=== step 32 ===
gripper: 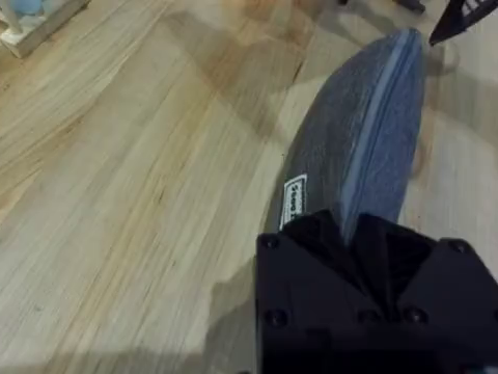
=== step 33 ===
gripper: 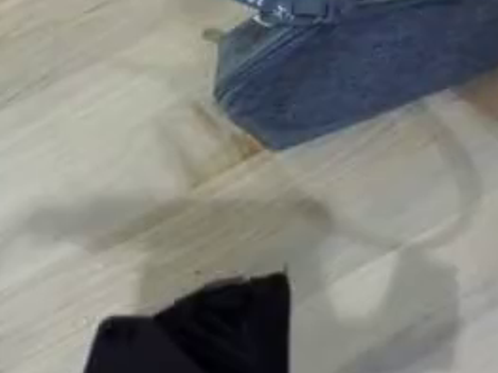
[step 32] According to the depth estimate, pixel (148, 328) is 226mm from the camera.
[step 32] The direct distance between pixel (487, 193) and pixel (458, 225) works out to 49mm.
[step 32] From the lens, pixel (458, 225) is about 301mm away.
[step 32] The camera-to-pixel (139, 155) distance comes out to 280mm.
